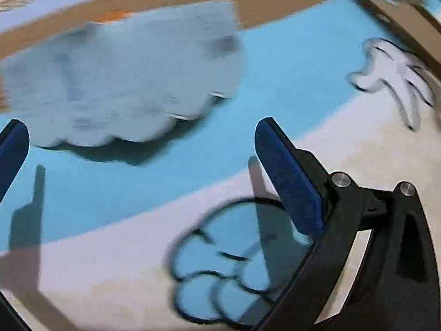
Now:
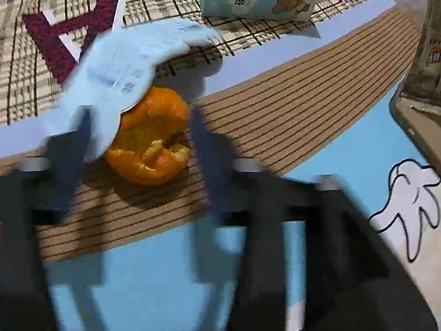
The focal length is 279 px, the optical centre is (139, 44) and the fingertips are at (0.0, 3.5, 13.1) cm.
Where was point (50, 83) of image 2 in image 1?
out of view
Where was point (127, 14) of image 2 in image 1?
out of view
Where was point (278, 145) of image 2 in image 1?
[249, 10]
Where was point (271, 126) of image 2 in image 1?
out of view
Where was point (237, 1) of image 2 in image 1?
out of view
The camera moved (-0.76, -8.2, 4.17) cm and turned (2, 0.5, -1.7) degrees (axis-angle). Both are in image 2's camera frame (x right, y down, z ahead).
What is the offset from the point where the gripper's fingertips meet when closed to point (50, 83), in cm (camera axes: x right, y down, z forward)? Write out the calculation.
Match in image 1: out of view, so can't triangulate
Depth by eye: about 19.2 cm
Right of the camera: about -6.4 cm
Down from the camera: about 2.8 cm
From the fingertips = (right, down, depth) - fingertips = (-6.4, 2.8, 19.2) - (0.0, 3.5, 13.1) = (-6.4, -0.7, 6.1) cm
Between the fingers? no
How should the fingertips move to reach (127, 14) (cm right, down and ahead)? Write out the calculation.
Match in image 1: out of view, so can't triangulate
Depth by eye: about 24.1 cm
Right of the camera = (x - centre x) * depth / focal length = (127 - 139) * 24.1 / 279 = -1.0 cm
Down from the camera = (y - centre y) * depth / focal length = (14 - 44) * 24.1 / 279 = -2.6 cm
From the fingertips = (right, down, depth) - fingertips = (-1.0, -2.6, 24.1) - (0.0, 3.5, 13.1) = (-1.0, -6.1, 11.0) cm
Between the fingers? no
